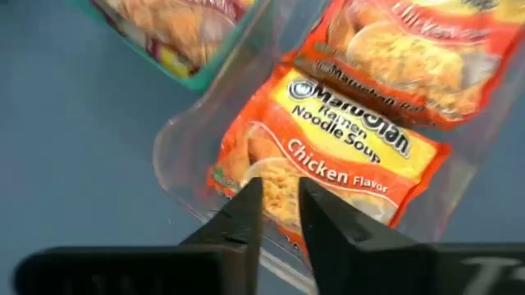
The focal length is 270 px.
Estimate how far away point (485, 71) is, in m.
0.17
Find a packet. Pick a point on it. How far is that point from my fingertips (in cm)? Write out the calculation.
Where the fingertips would meet: pixel (288, 193), depth ≈ 10.9 cm
Packet: pixel (303, 132), depth ≈ 18.9 cm
Ahead = object depth − fingertip depth = 18.9 − 10.9 = 8.0 cm
Right of the fingertips ≈ 1.9 cm
Down from the fingertips ≈ -2.9 cm
Straight-line distance = √(ahead² + right² + down²) = √(8.0² + 1.9² + (-2.9)²) = 8.7 cm
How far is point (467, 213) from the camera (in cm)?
22.7
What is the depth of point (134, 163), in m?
0.28
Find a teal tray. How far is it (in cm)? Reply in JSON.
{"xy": [198, 83], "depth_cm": 23.2}
